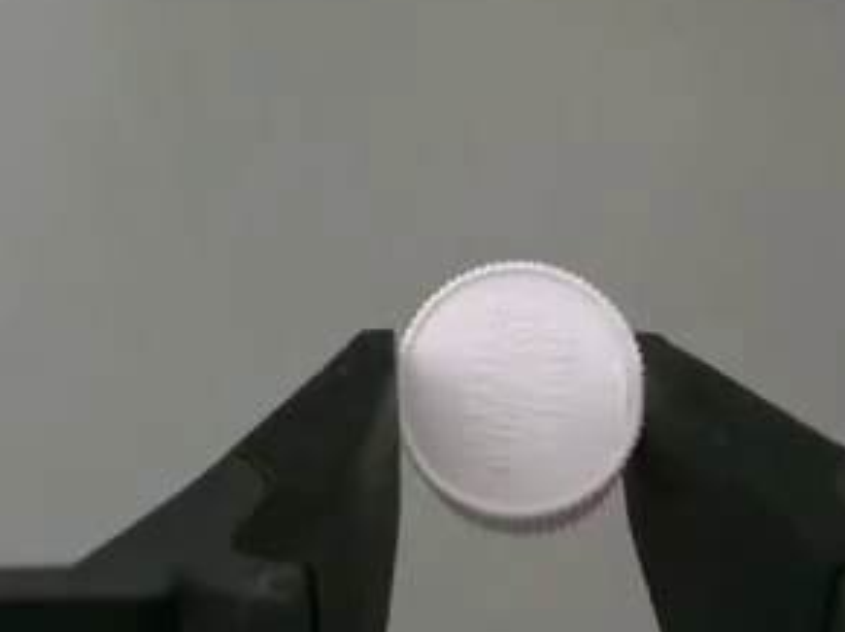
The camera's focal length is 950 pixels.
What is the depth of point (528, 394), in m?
0.094
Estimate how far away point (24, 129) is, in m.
0.344
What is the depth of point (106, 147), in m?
0.345
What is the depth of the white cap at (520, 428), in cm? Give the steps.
True size ≈ 2.7 cm
Opposite edges: (520, 263), (520, 528)
Size in pixels = 528 - 263 = 265 px
Depth = focal length * true size / size in pixels = 950 * 2.7 / 265 = 9.7 cm
